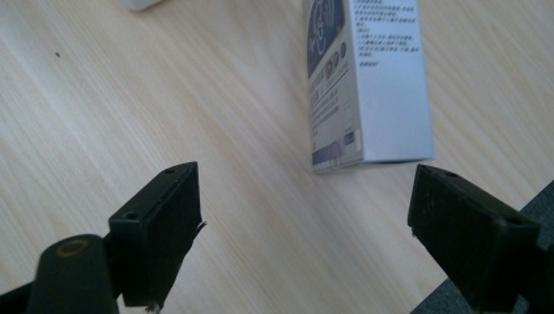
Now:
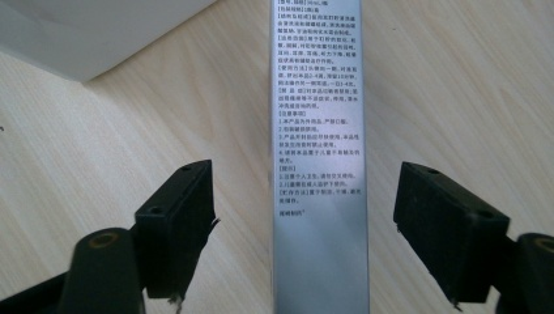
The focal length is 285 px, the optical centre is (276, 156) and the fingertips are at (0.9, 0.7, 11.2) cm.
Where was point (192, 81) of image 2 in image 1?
[235, 14]
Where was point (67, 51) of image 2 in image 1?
out of view
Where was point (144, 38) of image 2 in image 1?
out of view
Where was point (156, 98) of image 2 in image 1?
[202, 29]
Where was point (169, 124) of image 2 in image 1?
[216, 52]
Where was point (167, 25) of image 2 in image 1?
out of view
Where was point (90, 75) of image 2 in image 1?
[141, 5]
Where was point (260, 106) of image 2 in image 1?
[296, 36]
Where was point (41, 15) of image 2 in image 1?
out of view
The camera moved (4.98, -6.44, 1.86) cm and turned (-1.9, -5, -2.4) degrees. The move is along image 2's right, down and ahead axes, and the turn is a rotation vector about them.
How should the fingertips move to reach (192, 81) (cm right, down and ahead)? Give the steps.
In image 1: (235, 14)
Lens distortion: small
Without the rotation = (235, 14) rotated by (1.9, 5, 2.4) degrees = (266, 2)
Disparity in y = 2 - 81 = -79 px
Pixels from centre = 2 - 156 = -154 px
Depth = (focal length * move down - pixels from centre * move ahead) / disparity = (285 * (-6.44) - (-154) * 1.86) / (-79) = (-1835.4 - (-286.44)) / (-79) = -1548.96 / (-79) = 19.6 cm
Right of the camera = (x - centre x) * depth / focal length = (192 - 276) * 19.6 / 285 = -5.8 cm
Down from the camera = (y - centre y) * depth / focal length = (81 - 156) * 19.6 / 285 = -5.2 cm
Offset = (right, down, depth) - fingertips = (-5.8, -5.2, 19.6) - (0.9, 0.7, 11.2) = (-6.7, -5.9, 8.4) cm
Between the fingers? no
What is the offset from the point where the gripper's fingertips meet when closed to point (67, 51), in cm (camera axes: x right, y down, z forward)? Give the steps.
In image 1: out of view, so can't triangulate
Estimated depth ≈ 15.0 cm
Right of the camera = (x - centre x) * depth / focal length = (67 - 276) * 15.0 / 285 = -11.0 cm
Down from the camera = (y - centre y) * depth / focal length = (51 - 156) * 15.0 / 285 = -5.5 cm
Offset = (right, down, depth) - fingertips = (-11.0, -5.5, 15.0) - (0.9, 0.7, 11.2) = (-11.9, -6.2, 3.8) cm
Between the fingers? no
